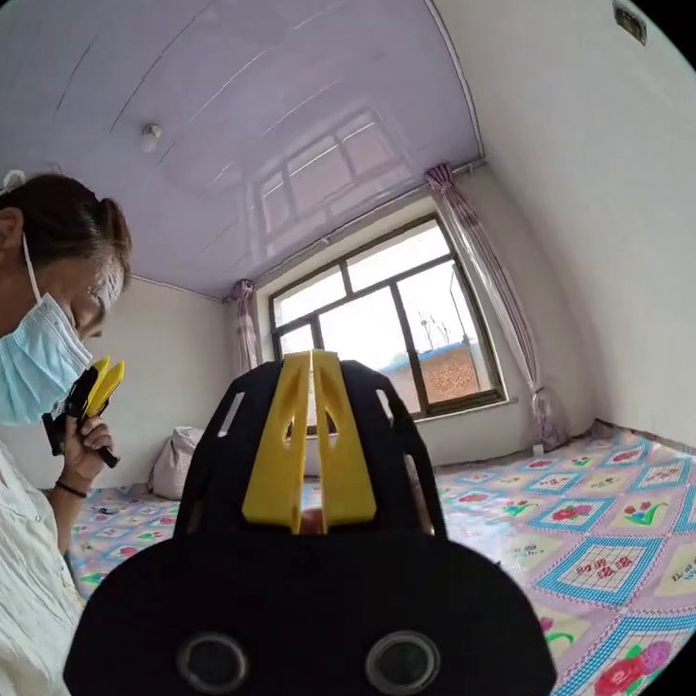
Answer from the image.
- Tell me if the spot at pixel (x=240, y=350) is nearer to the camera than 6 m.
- yes
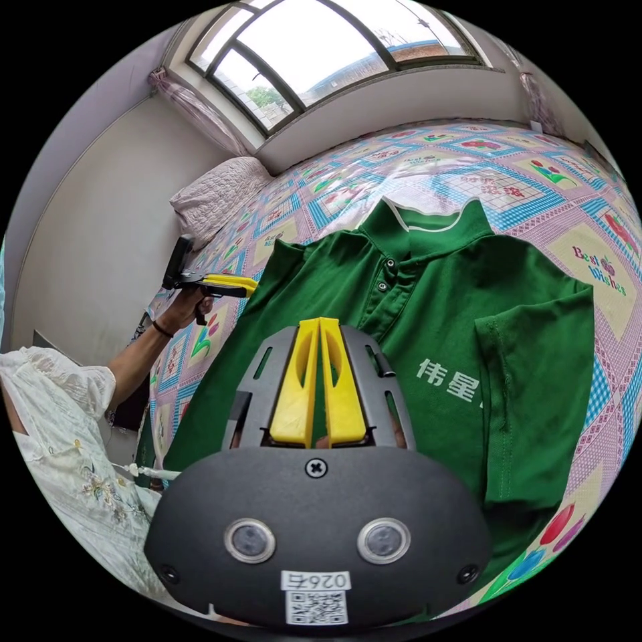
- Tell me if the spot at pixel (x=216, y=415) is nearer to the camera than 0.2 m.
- no
